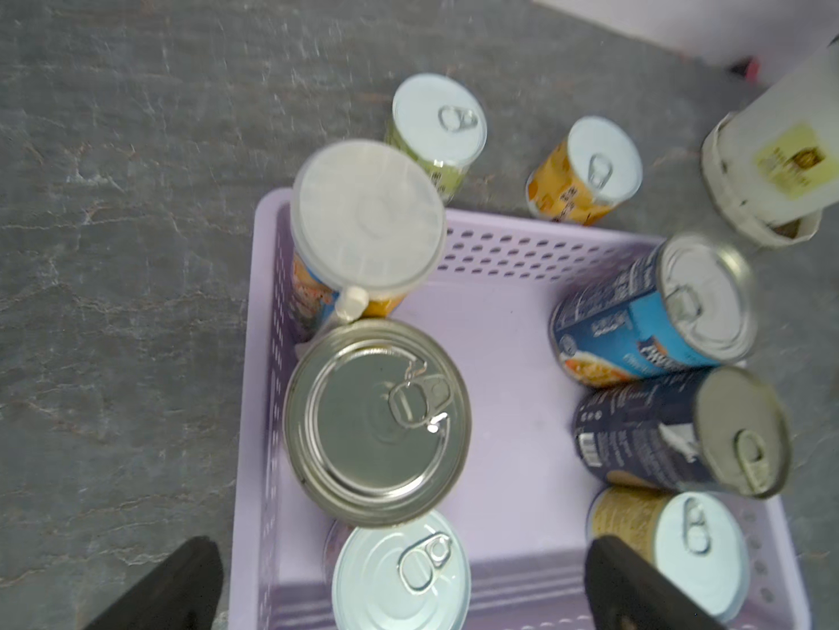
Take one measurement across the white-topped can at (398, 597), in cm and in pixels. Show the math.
Physical span ≈ 7.5 cm
Edges: (333, 613), (471, 581)
Span in pixels = √((471 − 333)² + (613 − 581)²) = 142 px
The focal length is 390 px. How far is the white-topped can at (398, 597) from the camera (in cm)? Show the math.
Distance = focal length × physical span ÷ span in pixels = 390 × 7.5 ÷ 142 = 20.6 cm
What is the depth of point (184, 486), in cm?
24.1
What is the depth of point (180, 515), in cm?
23.7
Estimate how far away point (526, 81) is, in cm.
41.6
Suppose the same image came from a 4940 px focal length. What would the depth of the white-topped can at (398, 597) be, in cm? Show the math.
Distance = focal length × physical span ÷ span in pixels = 4940 × 7.5 ÷ 142 = 260.9 cm
